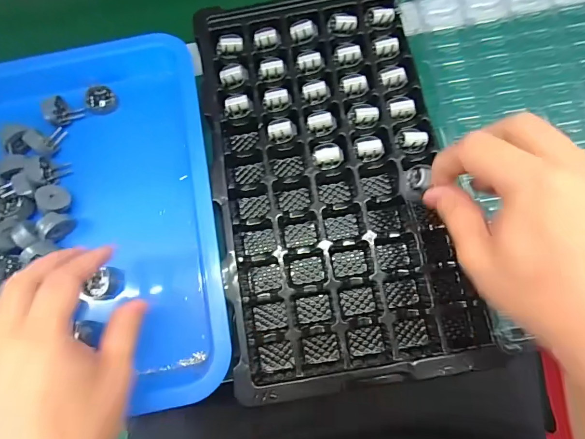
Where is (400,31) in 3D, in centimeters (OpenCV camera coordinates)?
(10.3, -18.0, 33.7)

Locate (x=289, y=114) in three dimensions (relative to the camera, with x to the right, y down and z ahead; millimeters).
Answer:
(-3, -98, 332)

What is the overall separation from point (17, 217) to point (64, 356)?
19.5 cm

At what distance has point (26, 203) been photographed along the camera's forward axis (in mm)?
334

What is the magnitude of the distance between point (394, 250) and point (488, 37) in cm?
23.3

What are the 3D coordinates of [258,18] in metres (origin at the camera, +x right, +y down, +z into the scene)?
(-0.033, -0.196, 0.344)

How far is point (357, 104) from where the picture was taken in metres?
0.332

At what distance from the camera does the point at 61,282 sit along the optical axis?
230 mm

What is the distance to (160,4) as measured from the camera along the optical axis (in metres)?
1.226

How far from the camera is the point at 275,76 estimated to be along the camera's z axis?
1.140ft

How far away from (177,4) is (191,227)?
1183mm

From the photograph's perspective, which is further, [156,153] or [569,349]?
[156,153]

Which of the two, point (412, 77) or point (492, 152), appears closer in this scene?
point (492, 152)

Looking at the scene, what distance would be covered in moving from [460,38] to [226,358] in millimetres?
365

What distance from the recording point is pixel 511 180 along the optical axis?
176 mm

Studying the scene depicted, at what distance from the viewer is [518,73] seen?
0.338 metres

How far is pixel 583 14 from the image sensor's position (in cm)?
34.0

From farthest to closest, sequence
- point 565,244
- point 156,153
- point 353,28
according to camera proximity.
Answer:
point 156,153
point 353,28
point 565,244

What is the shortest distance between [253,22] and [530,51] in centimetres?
27.2

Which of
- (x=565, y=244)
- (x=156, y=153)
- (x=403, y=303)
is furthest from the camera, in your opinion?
(x=156, y=153)

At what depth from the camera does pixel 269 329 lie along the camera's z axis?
30.8 cm

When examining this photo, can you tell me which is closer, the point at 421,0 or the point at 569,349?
the point at 569,349

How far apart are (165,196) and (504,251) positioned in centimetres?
32.2
